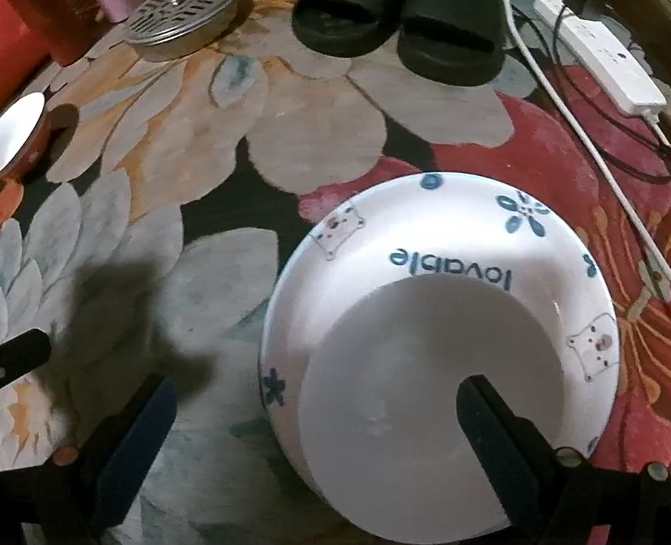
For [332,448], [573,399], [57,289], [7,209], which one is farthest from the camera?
[7,209]

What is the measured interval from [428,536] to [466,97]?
1.010 feet

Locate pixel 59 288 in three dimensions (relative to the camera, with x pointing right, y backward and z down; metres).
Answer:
(-0.232, -0.244, 0.012)

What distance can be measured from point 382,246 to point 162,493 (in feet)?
0.711

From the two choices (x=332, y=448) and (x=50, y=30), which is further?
(x=50, y=30)

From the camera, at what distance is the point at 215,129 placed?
27.6 cm

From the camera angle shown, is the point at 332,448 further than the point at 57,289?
No

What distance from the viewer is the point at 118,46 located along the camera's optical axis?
336 mm

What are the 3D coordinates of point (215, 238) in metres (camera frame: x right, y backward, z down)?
(-0.084, -0.247, -0.024)

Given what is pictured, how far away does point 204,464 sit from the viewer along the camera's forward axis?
0.201 m

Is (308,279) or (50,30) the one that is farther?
(50,30)

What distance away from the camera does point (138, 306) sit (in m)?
0.235

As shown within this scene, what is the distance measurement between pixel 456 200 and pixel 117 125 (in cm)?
31.3

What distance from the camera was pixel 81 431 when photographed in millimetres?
209

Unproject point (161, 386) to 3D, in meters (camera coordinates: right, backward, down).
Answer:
(-0.052, -0.097, 0.034)

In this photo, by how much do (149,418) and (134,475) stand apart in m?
0.018

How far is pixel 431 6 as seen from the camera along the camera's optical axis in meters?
0.254

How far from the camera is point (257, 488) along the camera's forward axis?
19.5cm

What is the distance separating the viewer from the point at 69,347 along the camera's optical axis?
22.9 cm

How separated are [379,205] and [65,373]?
0.263m

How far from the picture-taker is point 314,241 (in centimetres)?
18.3

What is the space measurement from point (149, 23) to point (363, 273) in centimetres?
35.5

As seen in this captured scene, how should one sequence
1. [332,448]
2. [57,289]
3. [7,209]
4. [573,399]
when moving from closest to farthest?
[332,448], [573,399], [57,289], [7,209]
